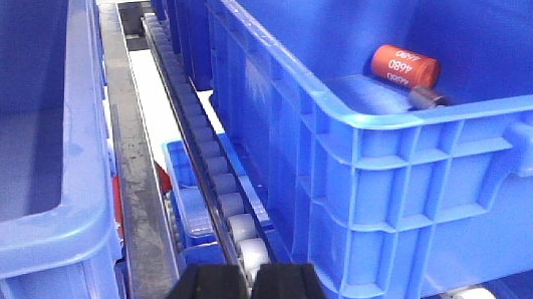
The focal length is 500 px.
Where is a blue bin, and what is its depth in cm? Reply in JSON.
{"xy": [413, 178], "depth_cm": 29.0}
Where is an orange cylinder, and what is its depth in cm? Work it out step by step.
Position in the image: (402, 64)
Edge pixels: (372, 58), (437, 78)
Apparent size = √((437 − 372)² + (78 − 58)²) = 68 px
True size ≈ 9.0 cm
Depth = focal length × true size / apparent size = 500 × 9.0 / 68 = 66.2 cm
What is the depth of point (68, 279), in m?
0.197
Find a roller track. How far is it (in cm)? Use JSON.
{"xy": [232, 207], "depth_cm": 47.2}
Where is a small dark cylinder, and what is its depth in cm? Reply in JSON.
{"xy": [430, 96], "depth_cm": 62.9}
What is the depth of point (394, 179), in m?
0.289
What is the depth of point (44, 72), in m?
0.566
